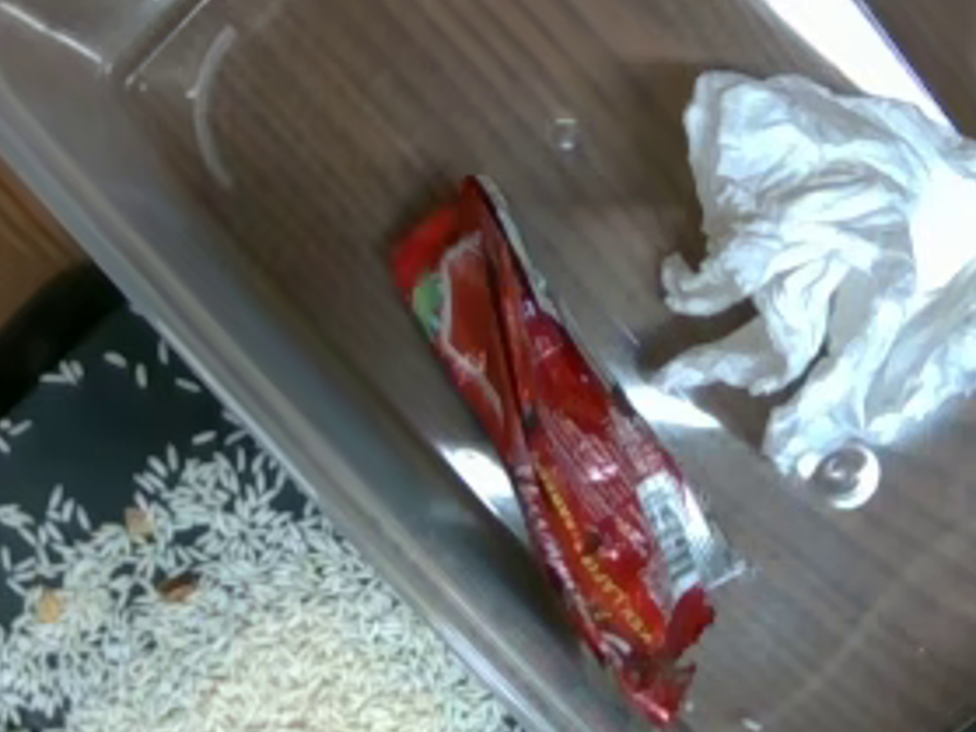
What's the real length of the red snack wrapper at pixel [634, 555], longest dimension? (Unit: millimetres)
Approximately 128 millimetres.
